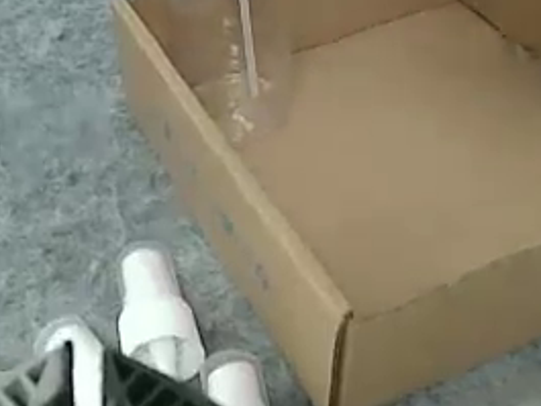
Query: Which has the larger depth value, point (94, 80) or point (231, 17)?
Result: Point (94, 80).
Query: How far is point (72, 156) from me, looking through this camera?
Result: 363 millimeters.
Query: Seen from the camera, which is farther off, point (497, 194) or point (192, 131)?
Result: Point (497, 194).
Query: What is the depth value of point (493, 70)?
Result: 392 millimeters.
Query: Tell me the distance from the viewpoint to point (80, 180).
Result: 352 millimeters.
Query: If I drew a straight line from point (72, 156) to point (497, 194), how long would it be?
Result: 162 millimeters.
